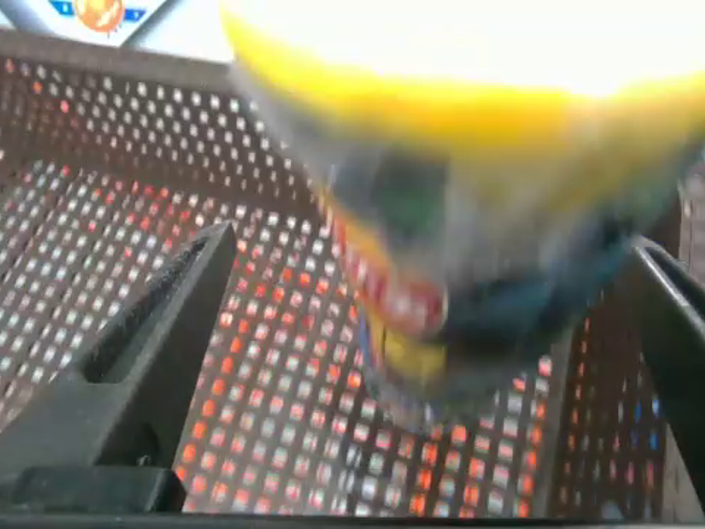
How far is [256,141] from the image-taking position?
26.8 cm

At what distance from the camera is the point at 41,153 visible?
33.4 centimetres

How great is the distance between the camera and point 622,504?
162 millimetres

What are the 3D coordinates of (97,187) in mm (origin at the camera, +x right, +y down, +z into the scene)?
(-165, -50, 322)

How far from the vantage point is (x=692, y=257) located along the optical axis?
0.170 metres

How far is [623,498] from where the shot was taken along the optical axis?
0.162 meters

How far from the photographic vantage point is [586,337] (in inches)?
8.98

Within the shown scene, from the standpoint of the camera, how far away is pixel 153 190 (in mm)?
317

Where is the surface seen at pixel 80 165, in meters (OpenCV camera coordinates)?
(-0.180, -0.066, 0.328)

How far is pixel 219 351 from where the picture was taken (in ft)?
0.873

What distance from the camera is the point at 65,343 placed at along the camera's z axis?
0.278m
